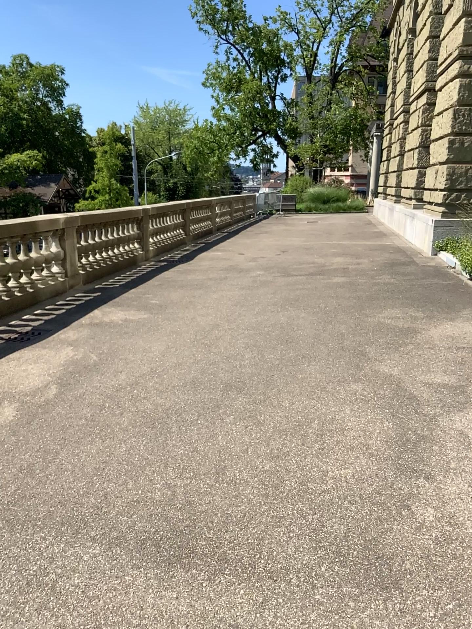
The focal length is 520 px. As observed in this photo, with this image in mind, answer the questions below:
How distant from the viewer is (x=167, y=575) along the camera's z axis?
207 cm

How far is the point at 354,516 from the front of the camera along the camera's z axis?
2.41m

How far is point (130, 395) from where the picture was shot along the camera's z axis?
3.74 metres

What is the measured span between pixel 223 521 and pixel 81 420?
1.37 meters

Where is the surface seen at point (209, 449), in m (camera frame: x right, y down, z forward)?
(-0.15, 0.81, 3.00)

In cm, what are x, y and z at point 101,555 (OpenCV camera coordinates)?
(-56, 103, 217)

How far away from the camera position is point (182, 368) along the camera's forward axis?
4.27 m

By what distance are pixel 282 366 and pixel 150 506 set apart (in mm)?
2029

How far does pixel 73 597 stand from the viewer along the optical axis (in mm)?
1951

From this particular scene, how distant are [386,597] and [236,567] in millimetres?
578

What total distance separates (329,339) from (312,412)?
1575 mm

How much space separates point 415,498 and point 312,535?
60 centimetres

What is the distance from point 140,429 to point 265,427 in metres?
0.77

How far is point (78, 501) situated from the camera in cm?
253

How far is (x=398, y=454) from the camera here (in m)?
2.91

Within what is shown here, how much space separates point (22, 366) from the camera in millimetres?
4484

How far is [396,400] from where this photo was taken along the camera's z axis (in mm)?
3592

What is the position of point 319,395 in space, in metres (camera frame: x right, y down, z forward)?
(0.60, 0.62, 3.71)
